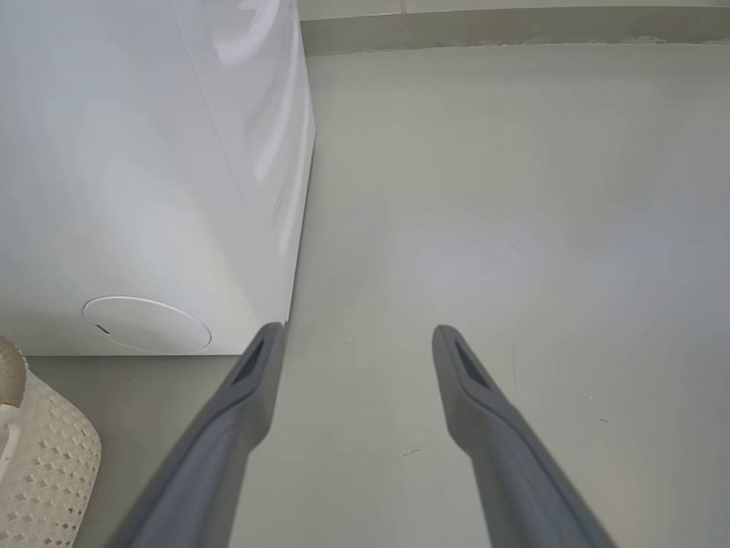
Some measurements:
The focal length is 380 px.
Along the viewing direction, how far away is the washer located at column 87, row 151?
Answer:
Depth: 17.0 centimeters.
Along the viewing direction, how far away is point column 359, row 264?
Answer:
Depth: 45.4 centimeters.
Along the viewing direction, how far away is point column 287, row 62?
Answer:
Depth: 38.8 centimeters.
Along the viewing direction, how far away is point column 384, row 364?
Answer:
Depth: 37.7 centimeters.
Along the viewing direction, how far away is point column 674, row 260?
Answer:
Depth: 44.4 centimeters.
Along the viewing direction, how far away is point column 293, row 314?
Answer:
Depth: 41.3 centimeters.
